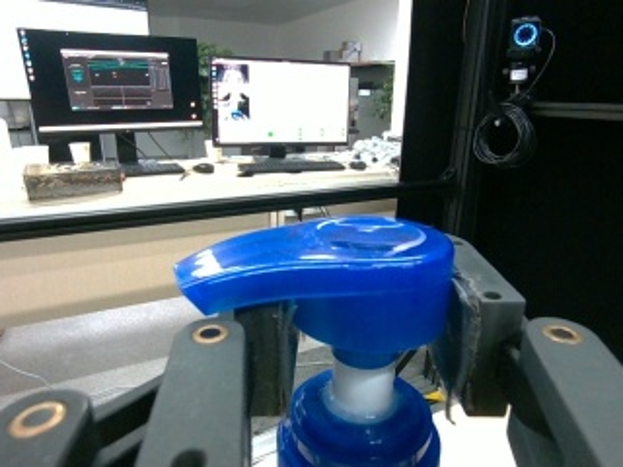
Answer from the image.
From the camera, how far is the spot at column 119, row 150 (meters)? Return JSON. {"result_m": 1.793}
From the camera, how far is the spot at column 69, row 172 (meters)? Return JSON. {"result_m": 1.358}
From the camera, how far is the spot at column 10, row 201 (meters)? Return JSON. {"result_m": 1.274}
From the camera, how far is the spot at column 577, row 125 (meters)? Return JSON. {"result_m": 1.048}
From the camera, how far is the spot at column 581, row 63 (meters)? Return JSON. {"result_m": 1.010}
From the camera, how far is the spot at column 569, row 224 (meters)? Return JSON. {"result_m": 1.110}
